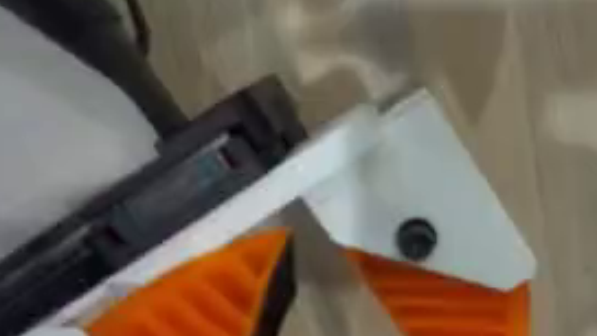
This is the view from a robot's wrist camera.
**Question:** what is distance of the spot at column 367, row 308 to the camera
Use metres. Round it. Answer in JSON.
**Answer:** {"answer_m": 0.39}

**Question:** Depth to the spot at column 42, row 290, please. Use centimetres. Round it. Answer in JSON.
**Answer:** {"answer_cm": 20}

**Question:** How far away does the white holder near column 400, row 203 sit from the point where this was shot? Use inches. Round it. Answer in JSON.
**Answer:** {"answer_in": 8}

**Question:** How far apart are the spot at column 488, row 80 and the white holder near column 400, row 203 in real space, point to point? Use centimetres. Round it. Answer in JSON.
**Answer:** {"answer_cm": 18}

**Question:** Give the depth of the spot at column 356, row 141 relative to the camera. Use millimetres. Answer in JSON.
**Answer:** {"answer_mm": 184}

